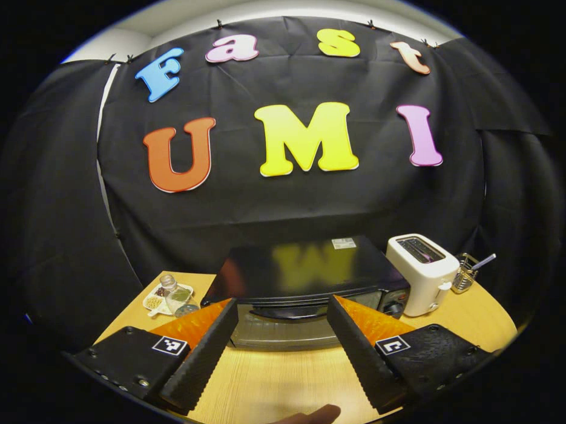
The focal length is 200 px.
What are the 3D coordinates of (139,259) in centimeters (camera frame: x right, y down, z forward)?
(-66.7, 24.2, 69.2)

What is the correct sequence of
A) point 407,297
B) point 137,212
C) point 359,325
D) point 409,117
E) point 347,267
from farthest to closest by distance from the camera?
point 137,212, point 409,117, point 347,267, point 407,297, point 359,325

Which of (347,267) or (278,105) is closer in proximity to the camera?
(347,267)

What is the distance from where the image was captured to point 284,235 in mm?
695

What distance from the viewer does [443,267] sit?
0.28 metres

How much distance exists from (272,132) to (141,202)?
0.61 metres

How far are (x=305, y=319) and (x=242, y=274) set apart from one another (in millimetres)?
149

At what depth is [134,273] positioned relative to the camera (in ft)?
2.15

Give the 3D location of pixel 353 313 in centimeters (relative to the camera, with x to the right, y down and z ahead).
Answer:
(4.7, 7.7, 10.7)

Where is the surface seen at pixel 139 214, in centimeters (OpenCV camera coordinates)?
(-59.7, 0.7, 64.5)

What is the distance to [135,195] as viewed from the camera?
0.62 metres

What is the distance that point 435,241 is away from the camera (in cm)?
64.0

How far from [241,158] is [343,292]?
1.905 feet

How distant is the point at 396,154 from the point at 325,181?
1.034ft

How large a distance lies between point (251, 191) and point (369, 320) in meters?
0.62

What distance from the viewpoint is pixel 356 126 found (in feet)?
2.07

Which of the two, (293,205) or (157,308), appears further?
(293,205)

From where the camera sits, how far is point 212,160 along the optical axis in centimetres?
64.2

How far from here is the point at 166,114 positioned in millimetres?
579

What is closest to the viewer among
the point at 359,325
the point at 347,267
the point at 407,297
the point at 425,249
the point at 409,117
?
the point at 359,325

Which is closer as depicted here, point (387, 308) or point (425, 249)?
point (387, 308)

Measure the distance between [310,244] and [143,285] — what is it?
0.84 metres

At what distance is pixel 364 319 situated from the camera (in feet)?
0.32
